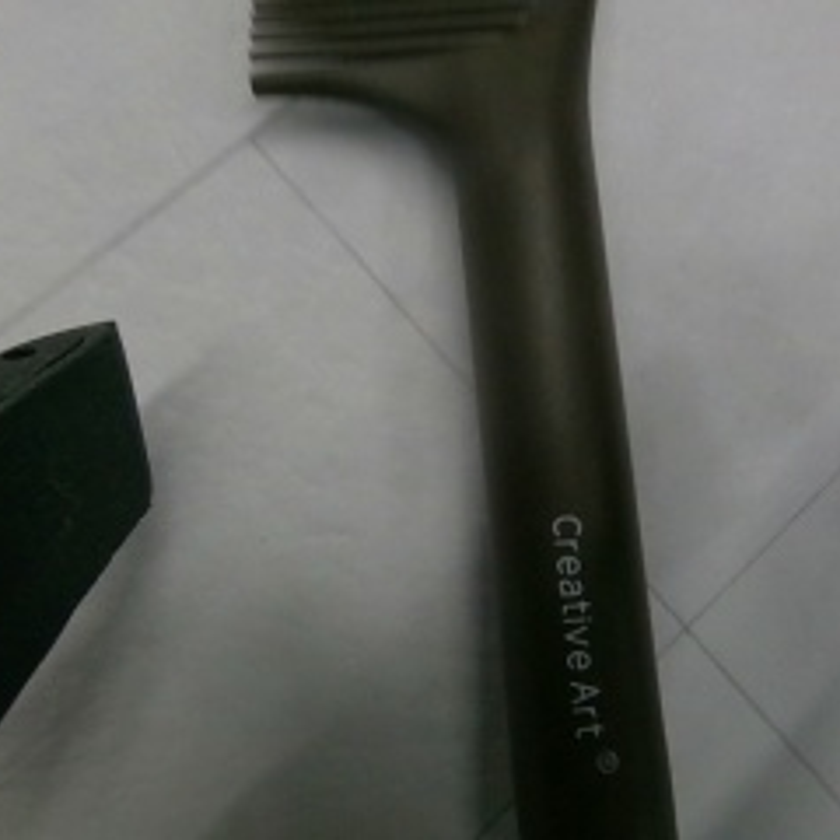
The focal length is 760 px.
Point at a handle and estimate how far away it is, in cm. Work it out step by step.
Position in the image: (593, 775)
Edge pixels: (488, 483), (631, 469)
Span in the image = √((631 - 488)² + (483 - 469)²) = 144 px
Real span ≈ 1.8 cm
Distance = focal length · real span / span in the image = 760 · 1.8 / 144 = 9.5 cm
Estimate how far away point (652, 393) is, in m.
0.109
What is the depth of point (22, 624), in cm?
6.5
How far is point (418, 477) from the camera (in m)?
0.105
